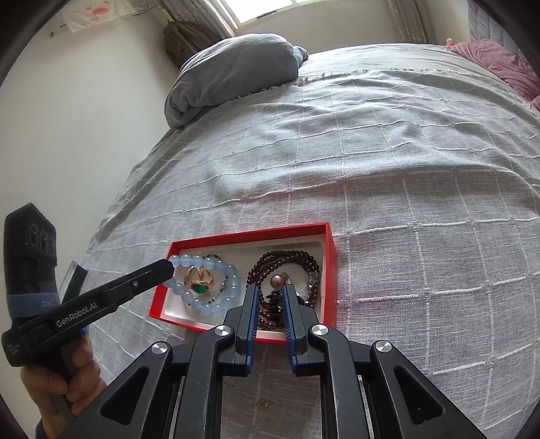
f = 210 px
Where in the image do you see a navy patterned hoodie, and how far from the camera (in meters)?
No navy patterned hoodie in view, so I can't say.
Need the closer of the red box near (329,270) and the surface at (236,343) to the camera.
The surface at (236,343) is in front.
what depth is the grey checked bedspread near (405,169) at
That's 0.194 m.
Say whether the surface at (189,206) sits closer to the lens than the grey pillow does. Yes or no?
yes
